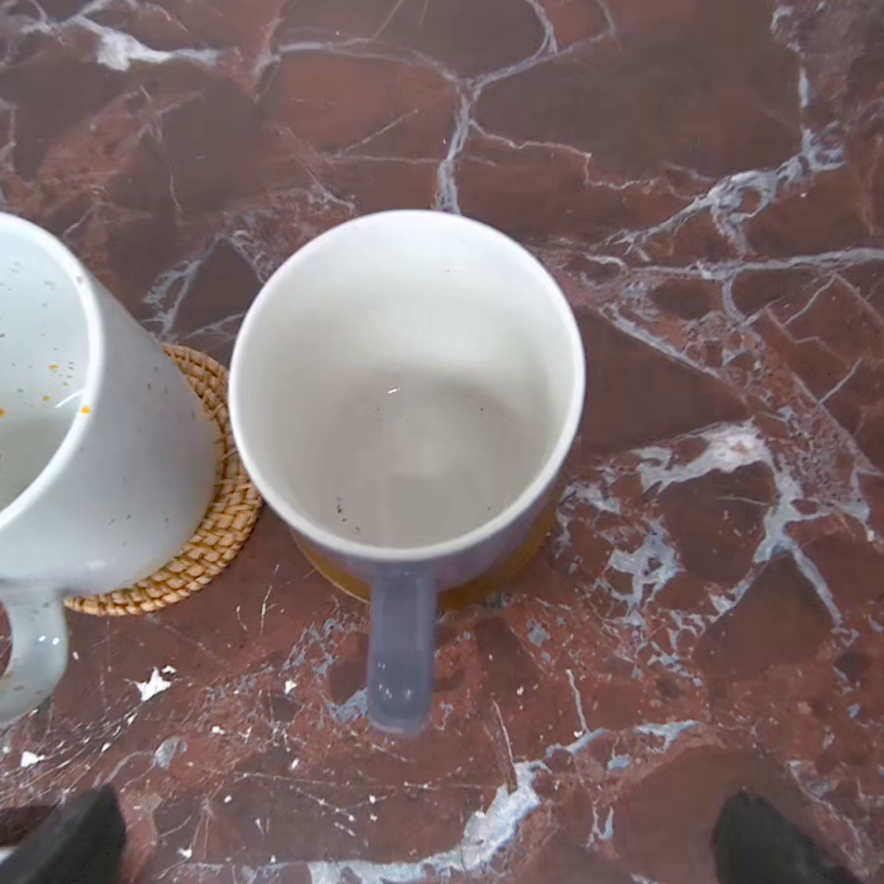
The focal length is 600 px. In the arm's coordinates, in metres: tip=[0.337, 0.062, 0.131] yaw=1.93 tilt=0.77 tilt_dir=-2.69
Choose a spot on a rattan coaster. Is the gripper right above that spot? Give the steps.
Rattan coaster: pixel (233, 510)
Where the gripper would land: (432, 737)
Offset right in the image ≈ -0.076 m
Offset up in the image ≈ 0.079 m
Image right, in the arm's axes = (cos(yaw), sin(yaw)) = (cos(1.93), sin(1.93)) = (-0.352, 0.936)
Image up, in the arm's axes = (-sin(yaw), cos(yaw)) = (-0.936, -0.352)
Move = offset right · image right + offset up · image up = -0.076 · (-0.352, 0.936) + 0.079 · (-0.936, -0.352) = (-0.047, -0.099) m
Goal = tip + move = (0.337, 0.062) + (-0.047, -0.099) = (0.290, -0.037) m
Length of the move = √((-0.047)² + (-0.099)²) = 0.110 m
Lined up (within 0.02 m)? 0.110 ≥ 0.02, so no
